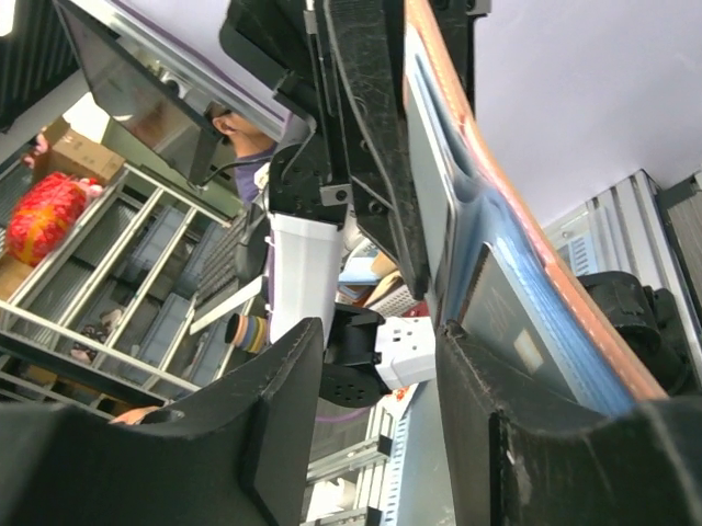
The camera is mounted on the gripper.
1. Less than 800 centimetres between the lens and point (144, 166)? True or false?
true
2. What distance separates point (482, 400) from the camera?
8 centimetres
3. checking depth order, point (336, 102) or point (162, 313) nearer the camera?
point (336, 102)
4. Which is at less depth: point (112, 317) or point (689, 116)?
point (689, 116)
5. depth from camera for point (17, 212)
341 centimetres
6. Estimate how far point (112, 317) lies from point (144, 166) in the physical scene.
132 centimetres
